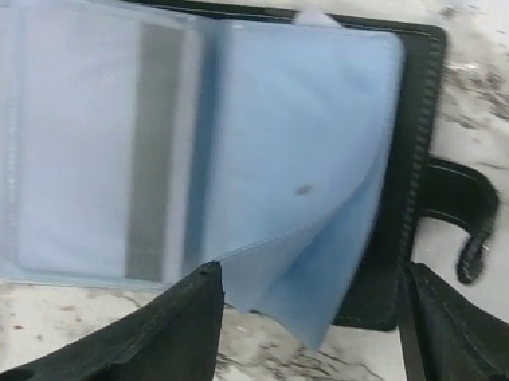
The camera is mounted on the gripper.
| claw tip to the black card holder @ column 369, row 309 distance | 5 cm. |
